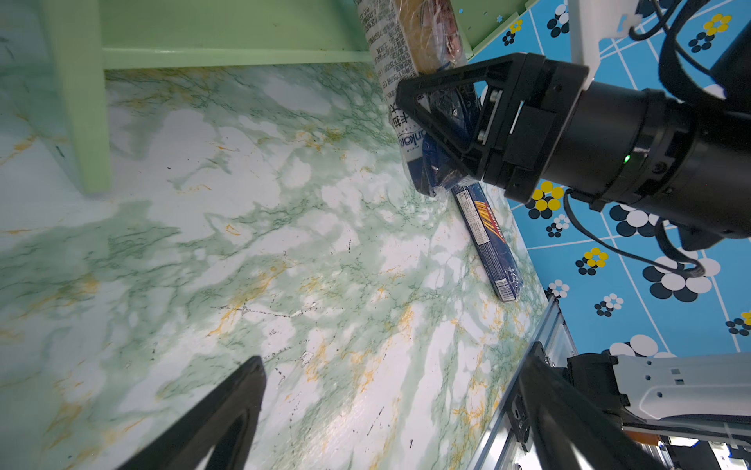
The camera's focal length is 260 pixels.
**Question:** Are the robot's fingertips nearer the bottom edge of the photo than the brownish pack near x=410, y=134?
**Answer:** Yes.

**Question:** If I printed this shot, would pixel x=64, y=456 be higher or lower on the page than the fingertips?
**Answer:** Lower.

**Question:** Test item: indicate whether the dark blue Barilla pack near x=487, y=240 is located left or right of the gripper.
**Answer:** Right.

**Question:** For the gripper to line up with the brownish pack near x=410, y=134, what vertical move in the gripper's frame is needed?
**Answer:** Up 5.3 centimeters.

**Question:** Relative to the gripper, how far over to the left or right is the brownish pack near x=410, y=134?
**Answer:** Right 1.7 centimeters.

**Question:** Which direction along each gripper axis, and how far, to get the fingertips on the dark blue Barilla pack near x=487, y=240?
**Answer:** Right 18.2 centimeters, down 15.7 centimeters, forward 34.9 centimeters.

